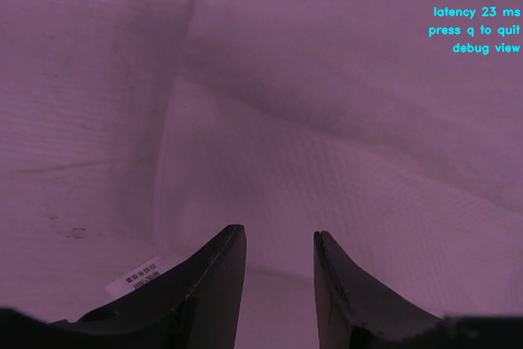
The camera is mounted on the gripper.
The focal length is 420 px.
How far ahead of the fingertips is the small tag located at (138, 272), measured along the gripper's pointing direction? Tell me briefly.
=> Estimated 2.0 centimeters.
